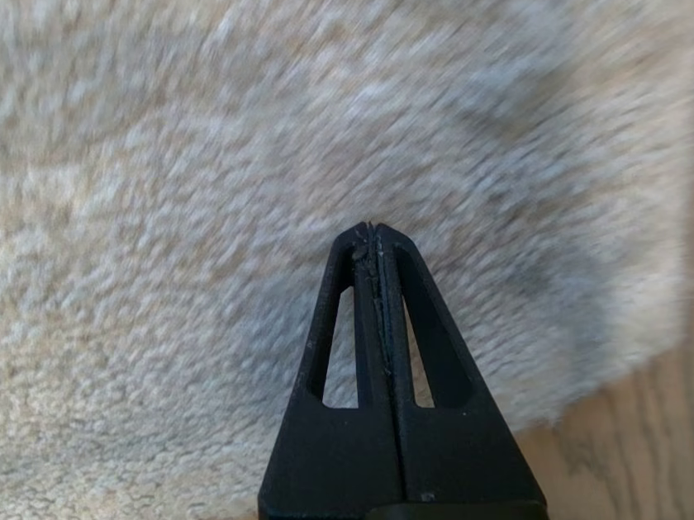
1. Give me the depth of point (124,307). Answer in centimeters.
13.7 cm
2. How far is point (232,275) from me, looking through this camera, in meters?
0.139 m
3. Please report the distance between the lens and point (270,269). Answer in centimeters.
14.0 cm
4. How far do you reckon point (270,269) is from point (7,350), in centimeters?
7.2 cm
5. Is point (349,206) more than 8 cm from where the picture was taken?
Yes
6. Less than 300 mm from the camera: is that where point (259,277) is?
Yes
